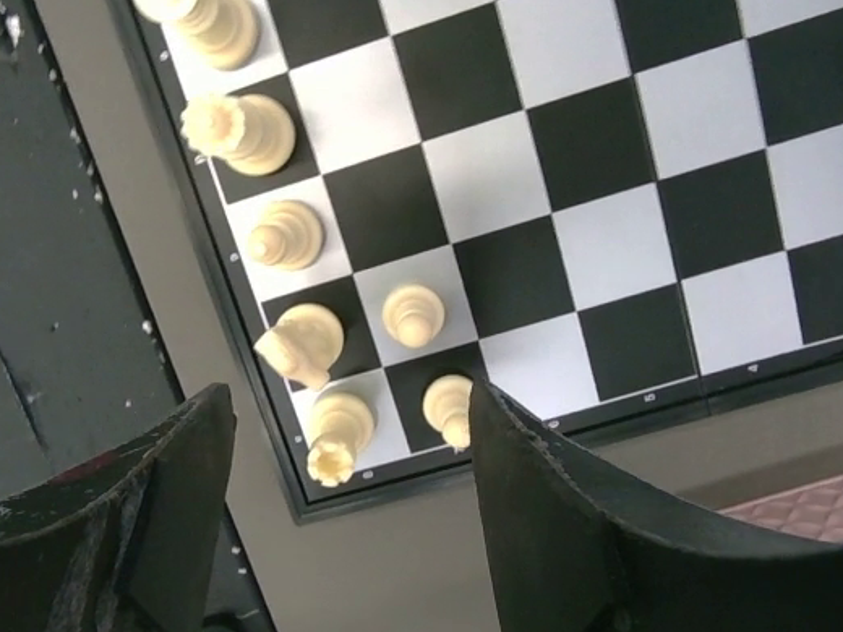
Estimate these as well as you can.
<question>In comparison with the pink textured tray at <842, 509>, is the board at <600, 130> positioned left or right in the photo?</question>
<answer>Left.</answer>
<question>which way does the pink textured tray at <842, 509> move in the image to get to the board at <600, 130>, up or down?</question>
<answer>Up.</answer>
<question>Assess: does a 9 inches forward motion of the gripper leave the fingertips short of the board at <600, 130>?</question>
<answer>No.</answer>
